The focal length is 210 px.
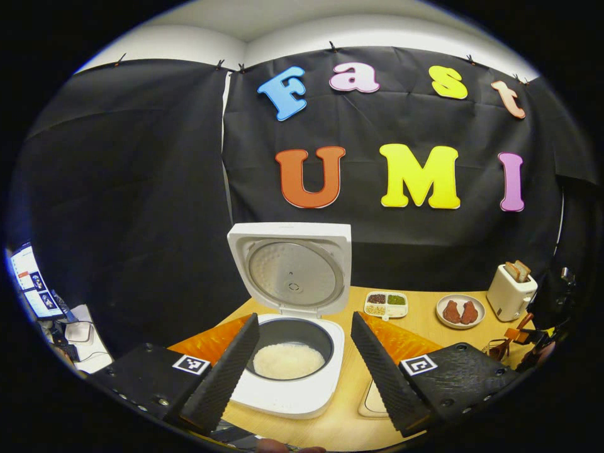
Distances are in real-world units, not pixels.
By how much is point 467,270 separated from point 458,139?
655mm

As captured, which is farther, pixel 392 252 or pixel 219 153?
pixel 219 153

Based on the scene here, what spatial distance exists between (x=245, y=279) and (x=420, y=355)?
389 mm

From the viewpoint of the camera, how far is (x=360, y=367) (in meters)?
0.357

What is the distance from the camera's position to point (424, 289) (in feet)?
2.501

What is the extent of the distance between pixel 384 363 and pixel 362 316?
0.197 feet

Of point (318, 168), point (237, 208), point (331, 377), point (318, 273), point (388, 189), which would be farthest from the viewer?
point (237, 208)

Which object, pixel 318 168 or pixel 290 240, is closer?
pixel 290 240

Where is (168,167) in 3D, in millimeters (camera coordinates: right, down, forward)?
(-593, -298, 707)

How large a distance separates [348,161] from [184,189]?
74.1 cm

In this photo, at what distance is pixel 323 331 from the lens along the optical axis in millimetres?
369

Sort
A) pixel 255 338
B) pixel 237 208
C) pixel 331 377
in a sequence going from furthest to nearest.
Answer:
pixel 237 208
pixel 331 377
pixel 255 338

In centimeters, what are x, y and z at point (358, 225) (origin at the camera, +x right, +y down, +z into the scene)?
(24.2, -0.5, 83.0)

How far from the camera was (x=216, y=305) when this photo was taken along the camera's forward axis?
93.4cm

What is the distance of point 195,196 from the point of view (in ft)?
2.752

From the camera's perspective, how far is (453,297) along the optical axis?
53.9 cm

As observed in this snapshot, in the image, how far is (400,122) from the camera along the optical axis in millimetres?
658

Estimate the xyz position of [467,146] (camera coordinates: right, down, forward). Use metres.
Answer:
(0.669, -0.380, 0.550)

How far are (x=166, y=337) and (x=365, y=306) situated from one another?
3.135ft

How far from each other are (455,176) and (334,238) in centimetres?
69.4

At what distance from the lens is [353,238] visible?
835 mm

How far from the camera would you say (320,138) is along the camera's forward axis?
0.801 m
